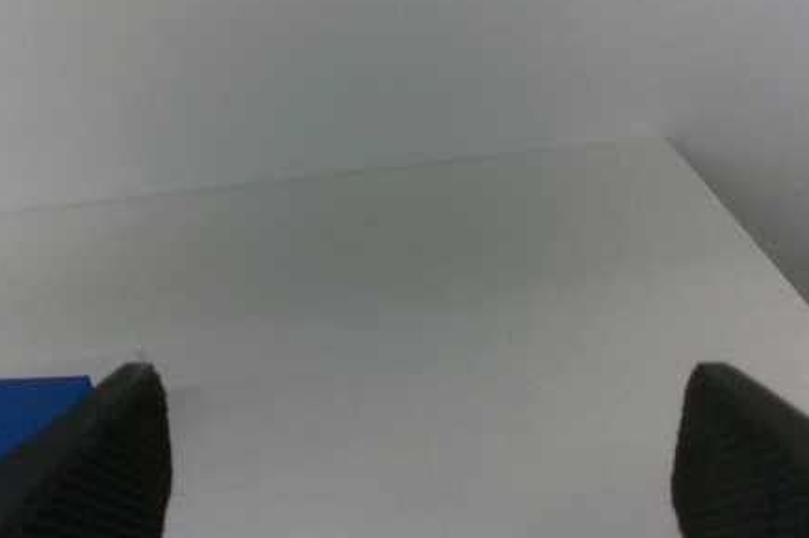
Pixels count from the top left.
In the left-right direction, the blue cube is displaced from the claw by 15.9 centimeters to the left.
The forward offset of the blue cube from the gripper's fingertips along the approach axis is 20.1 centimeters.
